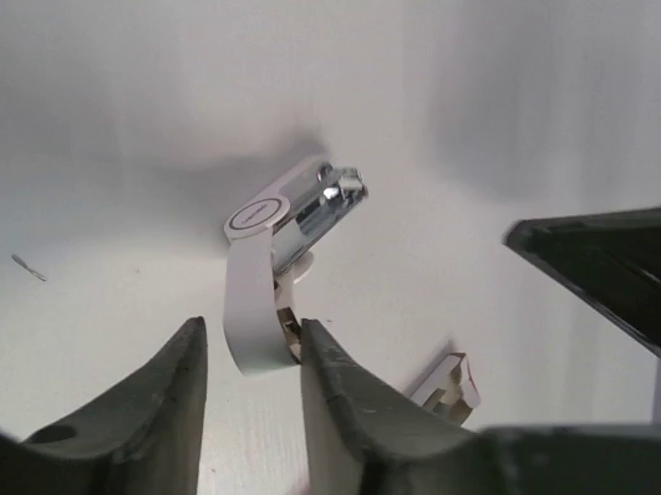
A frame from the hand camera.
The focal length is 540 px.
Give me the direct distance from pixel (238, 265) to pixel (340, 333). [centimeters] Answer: 10.7
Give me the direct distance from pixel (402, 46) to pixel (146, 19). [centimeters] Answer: 13.5
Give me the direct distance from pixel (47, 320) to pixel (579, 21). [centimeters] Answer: 39.7
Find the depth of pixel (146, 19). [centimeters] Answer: 17.0
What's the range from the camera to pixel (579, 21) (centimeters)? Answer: 40.0
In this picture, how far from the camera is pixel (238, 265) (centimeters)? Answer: 15.6
